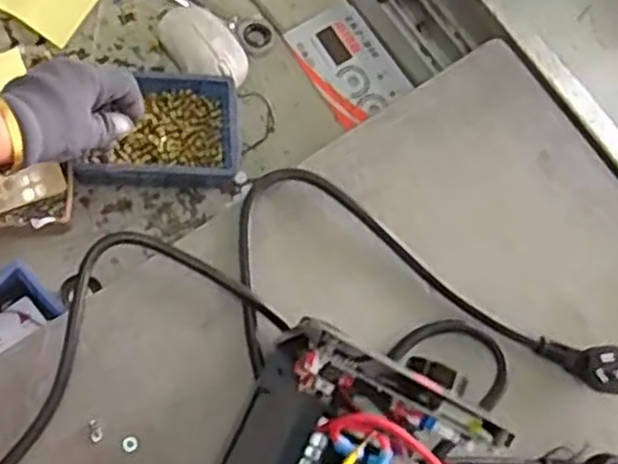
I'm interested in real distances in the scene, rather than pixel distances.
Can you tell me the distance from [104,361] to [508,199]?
0.351 meters

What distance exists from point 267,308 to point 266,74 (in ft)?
0.828

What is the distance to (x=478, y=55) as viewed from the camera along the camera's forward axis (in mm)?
674

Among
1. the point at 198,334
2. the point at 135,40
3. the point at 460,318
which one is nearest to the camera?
the point at 198,334

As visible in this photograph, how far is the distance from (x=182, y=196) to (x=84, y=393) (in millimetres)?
209

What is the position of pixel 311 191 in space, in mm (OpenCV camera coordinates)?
(-1, -32, 602)

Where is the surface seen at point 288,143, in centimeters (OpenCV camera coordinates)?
(-2.2, -8.2, 69.6)

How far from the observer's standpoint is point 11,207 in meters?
0.591

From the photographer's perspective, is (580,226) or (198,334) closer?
(198,334)

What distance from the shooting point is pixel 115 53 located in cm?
67.2

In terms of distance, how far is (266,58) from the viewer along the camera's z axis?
27.76 inches

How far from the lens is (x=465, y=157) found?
64.8cm

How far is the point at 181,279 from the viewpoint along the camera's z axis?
55.6cm

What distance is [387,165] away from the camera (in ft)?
2.069

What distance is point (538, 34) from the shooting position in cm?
69.0

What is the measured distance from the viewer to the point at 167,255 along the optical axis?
1.830ft

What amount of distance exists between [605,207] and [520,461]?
0.218m

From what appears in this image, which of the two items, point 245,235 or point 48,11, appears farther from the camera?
point 48,11

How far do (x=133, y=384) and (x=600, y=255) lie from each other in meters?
0.388

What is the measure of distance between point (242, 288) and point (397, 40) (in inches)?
11.66

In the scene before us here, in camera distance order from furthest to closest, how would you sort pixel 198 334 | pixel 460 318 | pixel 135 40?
pixel 135 40 > pixel 460 318 > pixel 198 334

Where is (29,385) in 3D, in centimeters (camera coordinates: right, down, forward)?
(-20.1, 11.1, 50.8)

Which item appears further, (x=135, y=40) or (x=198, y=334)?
(x=135, y=40)
